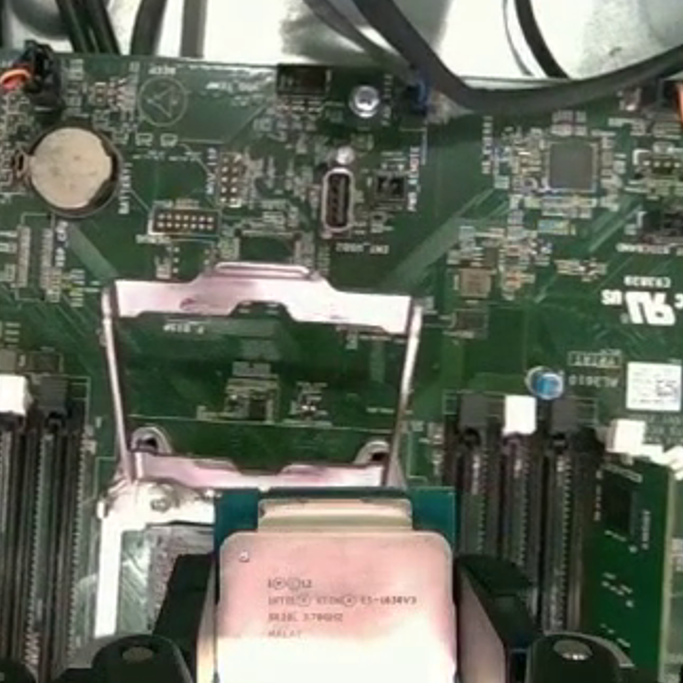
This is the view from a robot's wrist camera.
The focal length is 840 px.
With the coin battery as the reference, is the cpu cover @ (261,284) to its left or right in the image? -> right
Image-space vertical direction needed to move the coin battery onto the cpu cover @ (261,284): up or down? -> down
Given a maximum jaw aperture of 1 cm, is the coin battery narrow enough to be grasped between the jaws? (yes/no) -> no
